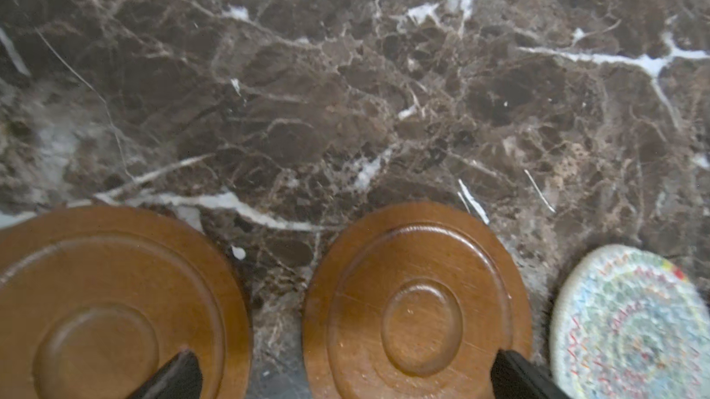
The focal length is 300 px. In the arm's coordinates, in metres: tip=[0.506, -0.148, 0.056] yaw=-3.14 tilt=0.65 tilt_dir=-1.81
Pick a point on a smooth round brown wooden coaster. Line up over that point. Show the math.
Smooth round brown wooden coaster: at (417, 304)
Where the gripper would land: (330, 343)
Error right in the image ≈ 0.039 m
Error up in the image ≈ 0.014 m
Image right, in the arm's axes = (cos(yaw), sin(yaw)) = (cos(-3.14), sin(-3.14)) = (-1.000, -0.002)
Image up, in the arm's axes = (-sin(yaw), cos(yaw)) = (0.002, -1.000)
Move = error right * image right + error up * image up = 0.039 * (-1.000, -0.002) + 0.014 * (0.002, -1.000) = (-0.039, -0.014) m
Goal = tip + move = (0.506, -0.148) + (-0.039, -0.014) = (0.467, -0.162) m
Distance to move = sqrt((-0.039)^2 + (-0.014)^2) = 0.041 m
Already lined up (within 0.02 m)? 0.041 >= 0.02, so no
